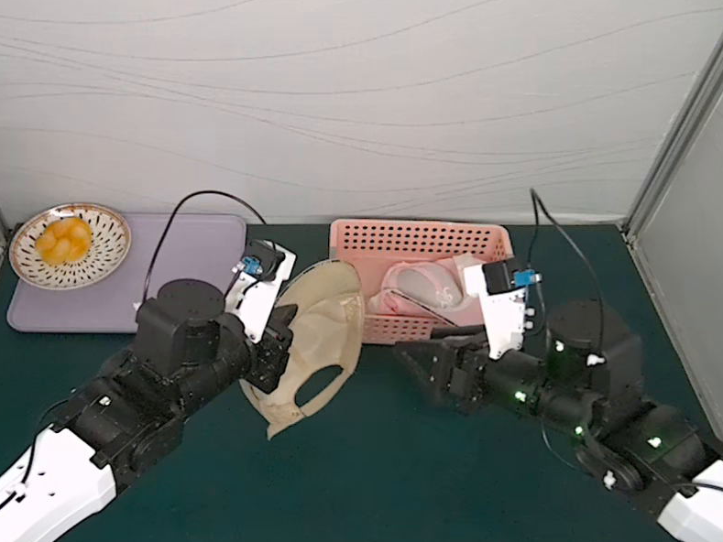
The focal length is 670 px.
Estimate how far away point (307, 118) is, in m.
1.121
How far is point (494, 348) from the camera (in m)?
0.631
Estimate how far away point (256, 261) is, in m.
0.606
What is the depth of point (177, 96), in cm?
107.0
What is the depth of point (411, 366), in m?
0.680
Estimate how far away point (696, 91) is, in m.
1.045
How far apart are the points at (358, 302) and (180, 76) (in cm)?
46.6
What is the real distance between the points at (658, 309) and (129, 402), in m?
0.974
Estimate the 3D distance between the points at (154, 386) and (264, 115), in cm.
66.4
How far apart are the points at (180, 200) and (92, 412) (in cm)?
18.7
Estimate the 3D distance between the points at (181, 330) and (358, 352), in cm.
40.7
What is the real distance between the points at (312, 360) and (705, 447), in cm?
50.6
